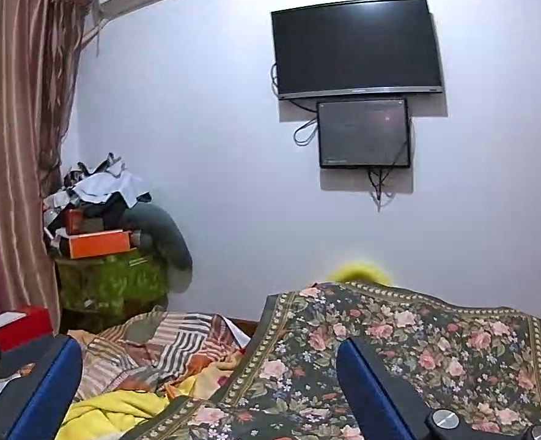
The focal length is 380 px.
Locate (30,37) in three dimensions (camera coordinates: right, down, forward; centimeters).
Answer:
(-133.9, -111.1, 169.9)

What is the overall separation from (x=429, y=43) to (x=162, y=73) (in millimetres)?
1356

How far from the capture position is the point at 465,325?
81.1 centimetres

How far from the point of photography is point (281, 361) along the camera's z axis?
0.733 m

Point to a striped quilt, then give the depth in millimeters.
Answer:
(151,347), 1110 millimeters

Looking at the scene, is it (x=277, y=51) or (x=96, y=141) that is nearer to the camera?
(x=277, y=51)

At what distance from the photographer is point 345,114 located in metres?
1.524

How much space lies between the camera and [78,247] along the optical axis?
1.518m

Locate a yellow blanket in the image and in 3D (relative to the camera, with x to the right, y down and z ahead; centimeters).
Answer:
(96, 415), at (-28.5, 33.1, 52.8)

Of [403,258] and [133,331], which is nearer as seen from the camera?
[133,331]

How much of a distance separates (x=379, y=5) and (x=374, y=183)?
2.585 feet

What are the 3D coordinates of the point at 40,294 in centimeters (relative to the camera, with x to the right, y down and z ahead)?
(-114.8, 36.8, 162.5)

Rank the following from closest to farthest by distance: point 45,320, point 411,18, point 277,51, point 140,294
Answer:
point 45,320, point 411,18, point 277,51, point 140,294

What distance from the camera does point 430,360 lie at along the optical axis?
2.383 feet

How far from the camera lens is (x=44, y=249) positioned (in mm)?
1671

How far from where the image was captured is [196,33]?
1793 mm

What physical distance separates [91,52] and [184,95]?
822 mm

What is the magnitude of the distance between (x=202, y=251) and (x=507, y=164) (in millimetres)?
1532

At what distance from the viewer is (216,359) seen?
1105 mm
